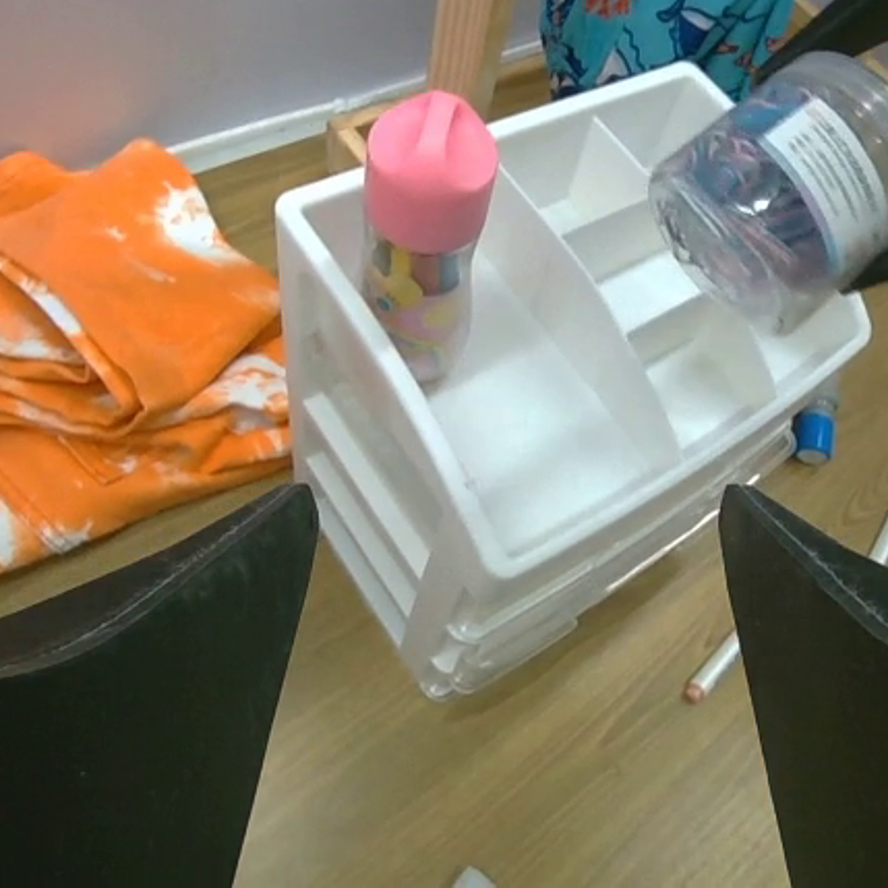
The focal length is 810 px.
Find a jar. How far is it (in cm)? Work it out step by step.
Position in the image: (793, 185)
Endpoints: (734, 109), (861, 269)
Size in the image = √((861 - 734)² + (269 - 109)²) = 204 px
Real size ≈ 5.4 cm
Depth = focal length · real size / size in the image = 810 · 5.4 / 204 = 21.4 cm
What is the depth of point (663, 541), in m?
0.492
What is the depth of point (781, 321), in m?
0.227
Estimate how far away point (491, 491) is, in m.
0.334
